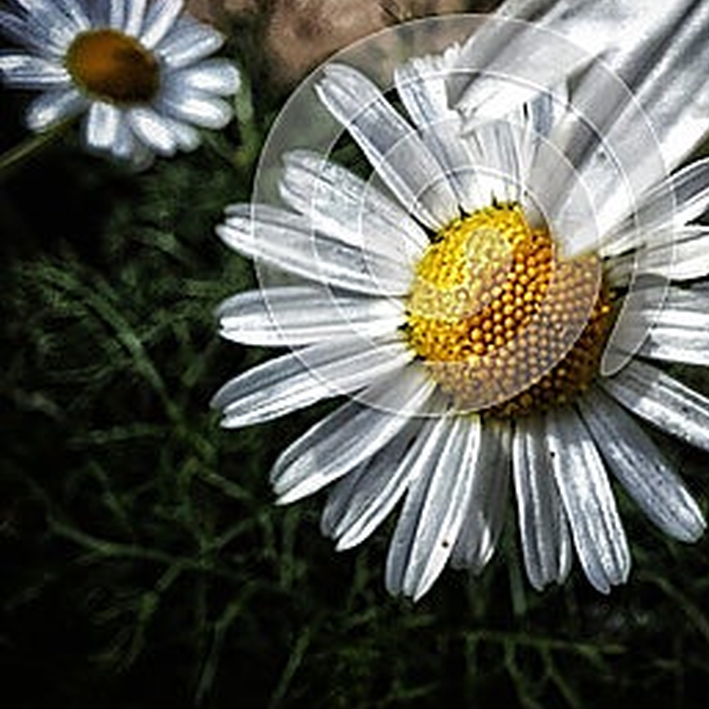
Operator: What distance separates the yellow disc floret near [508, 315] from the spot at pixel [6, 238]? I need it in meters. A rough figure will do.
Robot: Estimated: 0.04 meters.
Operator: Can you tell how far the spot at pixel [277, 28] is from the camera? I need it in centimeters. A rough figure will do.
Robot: Estimated at 14 centimeters.
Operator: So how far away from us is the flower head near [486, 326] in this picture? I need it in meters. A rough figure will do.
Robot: It's about 0.13 meters away.
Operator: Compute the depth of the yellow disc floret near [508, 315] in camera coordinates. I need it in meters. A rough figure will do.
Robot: It's 0.13 meters away.
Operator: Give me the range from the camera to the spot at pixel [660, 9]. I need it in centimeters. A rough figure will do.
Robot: Its depth is about 11 centimeters.
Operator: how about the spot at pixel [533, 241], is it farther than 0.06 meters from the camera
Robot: yes
